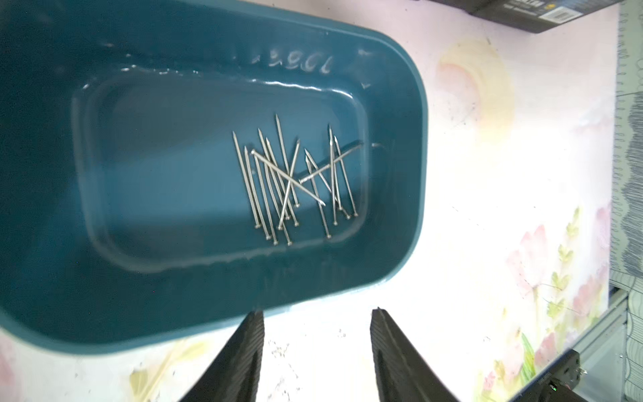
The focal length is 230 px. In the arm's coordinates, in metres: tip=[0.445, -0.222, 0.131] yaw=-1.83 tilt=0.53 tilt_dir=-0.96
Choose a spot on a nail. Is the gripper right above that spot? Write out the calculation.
Nail: at (258, 225)
Spot straight below the gripper: (273, 249)
Error right in the image ≈ -0.013 m
Error up in the image ≈ 0.021 m
Image right, in the arm's axes = (cos(yaw), sin(yaw)) = (cos(-1.83), sin(-1.83)) = (-0.256, -0.967)
Image up, in the arm's axes = (-sin(yaw), cos(yaw)) = (0.967, -0.256)
Move = error right × image right + error up × image up = -0.013 × (-0.256, -0.967) + 0.021 × (0.967, -0.256) = (0.024, 0.007) m
Goal = tip + move = (0.445, -0.222) + (0.024, 0.007) = (0.469, -0.215) m
Distance to move = √(0.024² + 0.007²) = 0.025 m
Lined up (within 0.02 m)? 0.025 ≥ 0.02, so no
